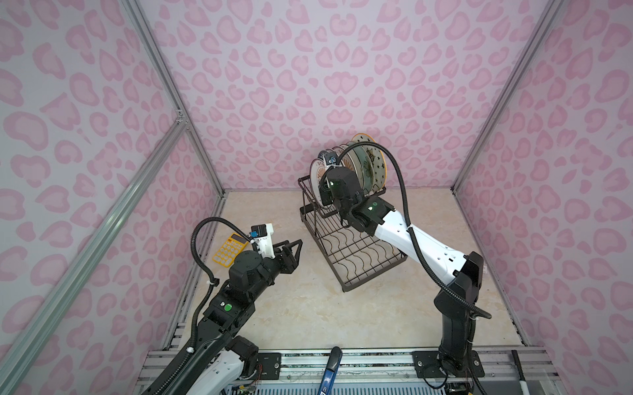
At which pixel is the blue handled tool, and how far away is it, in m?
(336, 355), 0.718 m
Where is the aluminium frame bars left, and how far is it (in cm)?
(78, 269), 53.2 cm
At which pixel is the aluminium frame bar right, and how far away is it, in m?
(547, 19), 0.719 m
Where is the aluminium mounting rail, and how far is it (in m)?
(360, 371), 0.743 m
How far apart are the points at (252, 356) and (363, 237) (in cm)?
57.9
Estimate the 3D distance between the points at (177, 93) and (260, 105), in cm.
28.9
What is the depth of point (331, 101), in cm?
94.3
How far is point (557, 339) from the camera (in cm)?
73.3
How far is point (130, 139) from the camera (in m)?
0.722
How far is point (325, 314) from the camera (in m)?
0.849
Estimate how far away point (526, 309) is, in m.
0.850
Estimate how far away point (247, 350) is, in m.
0.658
